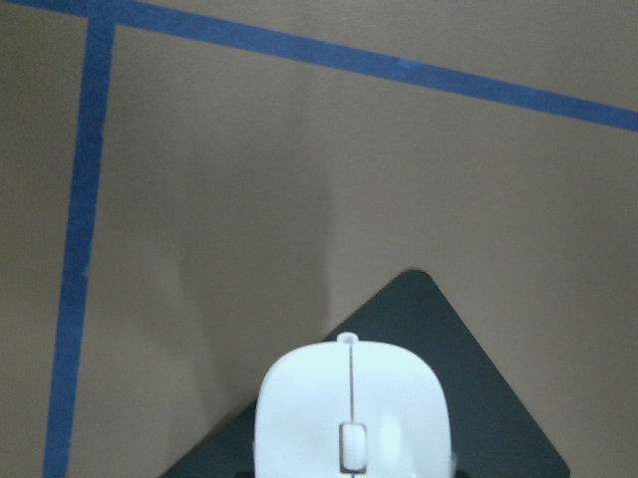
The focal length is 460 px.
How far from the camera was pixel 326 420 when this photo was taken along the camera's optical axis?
12.8 cm

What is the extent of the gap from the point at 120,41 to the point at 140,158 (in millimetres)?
45

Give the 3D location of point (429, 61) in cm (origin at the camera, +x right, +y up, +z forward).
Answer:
(5.0, 8.1, 20.9)

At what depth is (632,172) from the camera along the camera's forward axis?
243mm

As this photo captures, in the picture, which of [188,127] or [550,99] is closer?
[188,127]

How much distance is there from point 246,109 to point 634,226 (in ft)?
0.697

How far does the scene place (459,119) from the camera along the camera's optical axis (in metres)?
0.216

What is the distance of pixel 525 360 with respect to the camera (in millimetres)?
243

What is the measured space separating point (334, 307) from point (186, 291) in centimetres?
6.6

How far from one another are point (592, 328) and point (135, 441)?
237mm

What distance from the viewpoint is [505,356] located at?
0.240 meters

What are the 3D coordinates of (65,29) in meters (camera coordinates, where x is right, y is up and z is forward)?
(-0.096, 0.080, 0.175)

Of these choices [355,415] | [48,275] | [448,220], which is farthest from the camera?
[448,220]

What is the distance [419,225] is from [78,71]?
0.157m

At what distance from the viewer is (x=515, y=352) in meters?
0.241

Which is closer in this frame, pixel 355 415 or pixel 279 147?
pixel 355 415

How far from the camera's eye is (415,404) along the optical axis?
0.129 m

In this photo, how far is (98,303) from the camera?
0.191 meters

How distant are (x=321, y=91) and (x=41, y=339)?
0.155 metres

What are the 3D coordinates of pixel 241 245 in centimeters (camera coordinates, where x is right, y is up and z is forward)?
(-3.4, -0.2, 20.1)

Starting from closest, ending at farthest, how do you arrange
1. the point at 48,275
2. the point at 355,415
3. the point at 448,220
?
the point at 355,415 < the point at 48,275 < the point at 448,220

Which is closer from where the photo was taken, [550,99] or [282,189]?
[282,189]

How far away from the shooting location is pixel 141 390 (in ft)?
0.655
